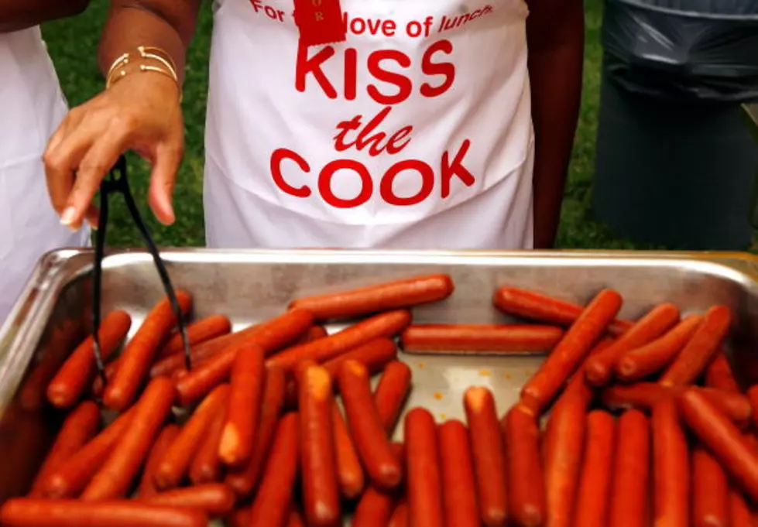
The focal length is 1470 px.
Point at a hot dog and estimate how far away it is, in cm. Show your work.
Location: (479, 338)
Endpoints: (400, 338), (560, 338)
Apparent size = 560 - 400 = 160 px
True size ≈ 14.7 cm
Distance = focal length * true size / apparent size = 1470 * 14.7 / 160 = 135.1 cm
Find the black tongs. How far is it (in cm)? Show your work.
Location: (123, 188)
Endpoints: (106, 380), (118, 159)
Apparent size = sqrt((118 - 106)^2 + (380 - 159)^2) = 221 px
True size ≈ 18.3 cm
Distance = focal length * true size / apparent size = 1470 * 18.3 / 221 = 121.7 cm
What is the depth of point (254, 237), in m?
1.580
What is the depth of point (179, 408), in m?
1.290
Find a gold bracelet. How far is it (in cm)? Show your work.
Location: (147, 56)
Endpoints: (108, 68), (175, 66)
Apparent size = sqrt((175 - 108)^2 + (68 - 66)^2) = 67 px
True size ≈ 5.9 cm
Distance = focal length * true size / apparent size = 1470 * 5.9 / 67 = 129.4 cm
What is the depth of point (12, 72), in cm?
144.5
